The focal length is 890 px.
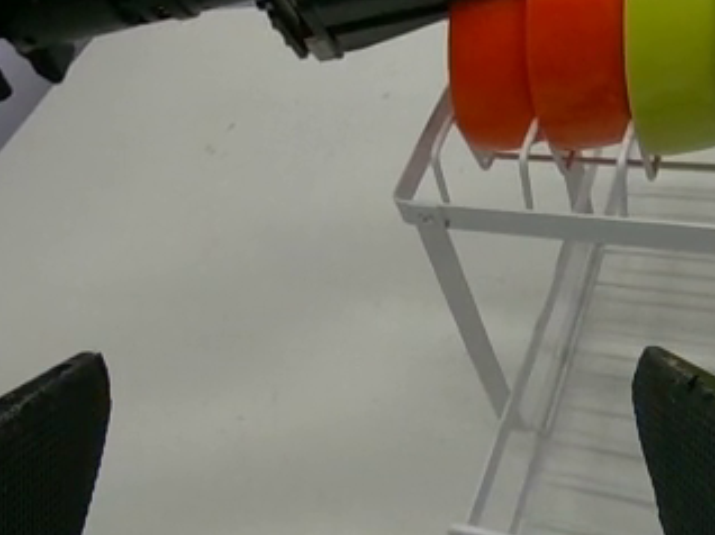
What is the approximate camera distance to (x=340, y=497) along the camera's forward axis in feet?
1.893

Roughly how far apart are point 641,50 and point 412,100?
52.9 cm

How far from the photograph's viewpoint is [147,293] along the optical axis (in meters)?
0.768

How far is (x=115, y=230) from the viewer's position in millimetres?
841

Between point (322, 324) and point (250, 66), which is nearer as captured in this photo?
point (322, 324)

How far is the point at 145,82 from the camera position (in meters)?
0.999

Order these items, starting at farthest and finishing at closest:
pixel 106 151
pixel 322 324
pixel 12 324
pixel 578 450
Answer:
pixel 106 151 → pixel 12 324 → pixel 322 324 → pixel 578 450

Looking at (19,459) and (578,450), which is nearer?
(19,459)

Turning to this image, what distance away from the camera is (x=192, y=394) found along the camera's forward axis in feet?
2.222

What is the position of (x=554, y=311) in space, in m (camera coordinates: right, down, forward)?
(0.136, 0.030, 0.609)

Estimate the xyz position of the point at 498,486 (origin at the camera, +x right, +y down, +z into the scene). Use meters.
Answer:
(0.086, 0.134, 0.544)

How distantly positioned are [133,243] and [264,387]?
0.782ft

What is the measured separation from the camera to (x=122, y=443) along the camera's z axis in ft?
2.204

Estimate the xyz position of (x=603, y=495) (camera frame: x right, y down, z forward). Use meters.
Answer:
(0.144, 0.133, 0.516)

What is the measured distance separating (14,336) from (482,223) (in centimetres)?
57.3

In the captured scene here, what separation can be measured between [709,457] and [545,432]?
45.4cm

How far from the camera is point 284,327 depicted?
688 mm

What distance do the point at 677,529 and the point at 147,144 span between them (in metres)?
0.847

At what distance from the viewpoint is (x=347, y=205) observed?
749mm

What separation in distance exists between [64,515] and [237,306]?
59.4cm

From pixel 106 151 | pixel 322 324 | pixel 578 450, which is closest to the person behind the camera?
pixel 578 450

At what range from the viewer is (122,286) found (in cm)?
78.6

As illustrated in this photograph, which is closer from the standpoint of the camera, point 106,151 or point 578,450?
point 578,450
